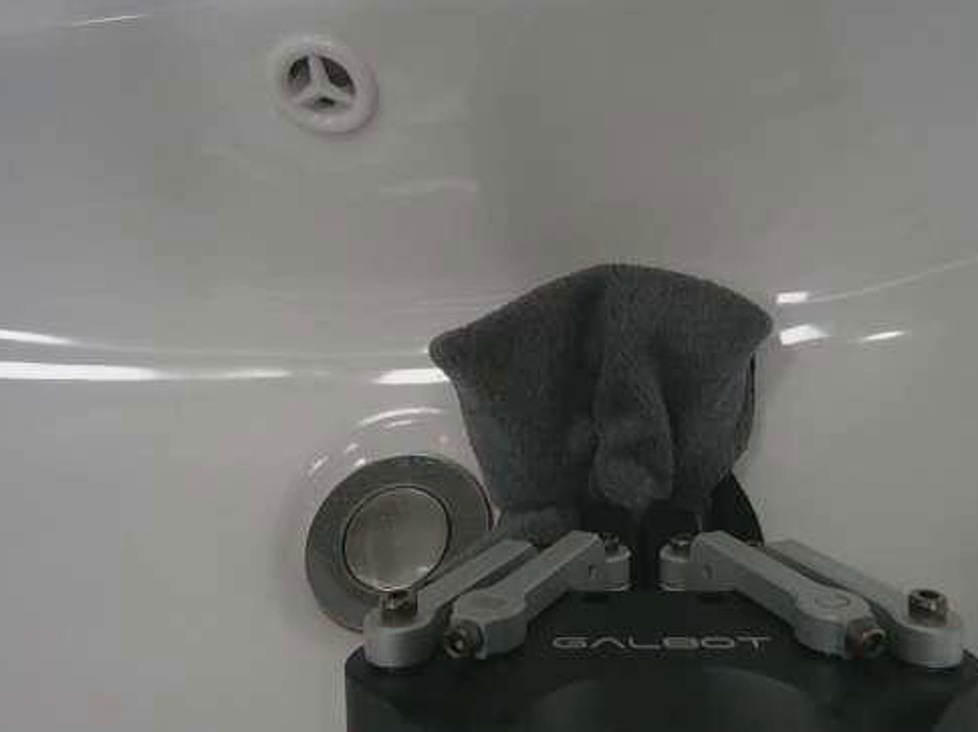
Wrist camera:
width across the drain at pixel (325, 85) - 3.0 centimetres
